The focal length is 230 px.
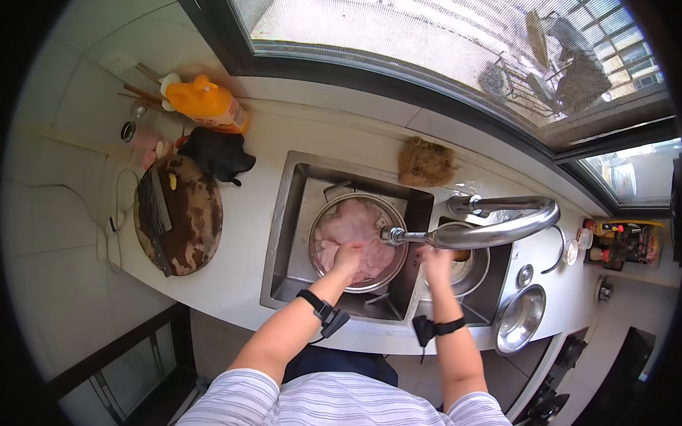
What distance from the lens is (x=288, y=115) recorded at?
0.502 meters

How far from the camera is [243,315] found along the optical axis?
0.524 m

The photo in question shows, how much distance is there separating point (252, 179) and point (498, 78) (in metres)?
0.657

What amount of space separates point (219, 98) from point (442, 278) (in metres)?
0.572

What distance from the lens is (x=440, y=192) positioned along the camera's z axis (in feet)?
1.824

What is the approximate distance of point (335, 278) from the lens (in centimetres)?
44.1

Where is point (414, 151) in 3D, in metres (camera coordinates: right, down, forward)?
(0.170, -0.141, 0.491)

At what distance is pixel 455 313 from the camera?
1.249ft

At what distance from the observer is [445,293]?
40.1 cm

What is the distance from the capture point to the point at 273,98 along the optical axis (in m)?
0.477

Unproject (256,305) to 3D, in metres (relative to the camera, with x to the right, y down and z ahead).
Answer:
(-0.223, 0.244, 0.529)

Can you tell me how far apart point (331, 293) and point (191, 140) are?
516mm

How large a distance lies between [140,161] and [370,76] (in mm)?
705

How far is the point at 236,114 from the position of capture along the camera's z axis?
426mm

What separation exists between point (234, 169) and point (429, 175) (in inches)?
18.62

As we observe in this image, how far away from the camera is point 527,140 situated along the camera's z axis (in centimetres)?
33.4

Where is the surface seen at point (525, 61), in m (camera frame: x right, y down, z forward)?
(0.520, -0.427, 0.362)
